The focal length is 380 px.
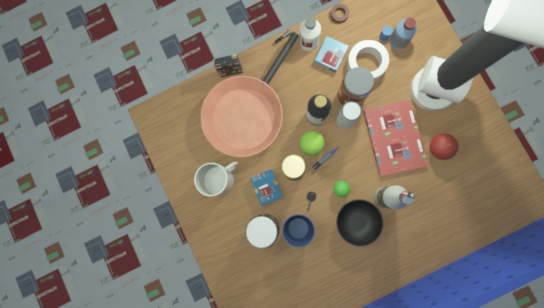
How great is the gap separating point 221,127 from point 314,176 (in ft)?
1.030

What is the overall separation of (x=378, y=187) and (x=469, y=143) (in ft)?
0.955

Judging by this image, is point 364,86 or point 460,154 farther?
point 460,154

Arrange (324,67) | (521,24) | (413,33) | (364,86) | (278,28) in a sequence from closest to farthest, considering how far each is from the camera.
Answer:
(521,24) → (364,86) → (413,33) → (324,67) → (278,28)

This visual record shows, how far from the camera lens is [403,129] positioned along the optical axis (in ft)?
3.648

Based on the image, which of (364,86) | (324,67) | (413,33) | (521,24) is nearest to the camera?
(521,24)

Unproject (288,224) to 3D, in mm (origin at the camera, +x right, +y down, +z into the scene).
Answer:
(47, 201, 1097)

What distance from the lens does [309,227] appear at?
109.2 cm

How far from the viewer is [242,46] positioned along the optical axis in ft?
6.523

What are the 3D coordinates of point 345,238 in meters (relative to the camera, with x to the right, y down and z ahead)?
(0.205, 0.235, 1.070)

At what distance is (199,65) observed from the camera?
1.993 meters

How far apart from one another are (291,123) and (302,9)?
3.505 feet

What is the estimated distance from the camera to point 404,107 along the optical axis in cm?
111.9

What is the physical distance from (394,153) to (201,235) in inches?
24.11

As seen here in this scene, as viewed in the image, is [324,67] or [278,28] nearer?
[324,67]

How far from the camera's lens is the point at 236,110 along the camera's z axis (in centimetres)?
116.1

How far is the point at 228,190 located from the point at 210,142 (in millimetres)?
151

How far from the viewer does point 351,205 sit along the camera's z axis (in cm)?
109.4

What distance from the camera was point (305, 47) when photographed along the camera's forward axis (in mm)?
1147

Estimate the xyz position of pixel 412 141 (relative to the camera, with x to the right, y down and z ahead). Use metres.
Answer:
(0.404, -0.036, 1.107)

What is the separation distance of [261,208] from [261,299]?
0.849ft

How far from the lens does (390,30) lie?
1118 millimetres
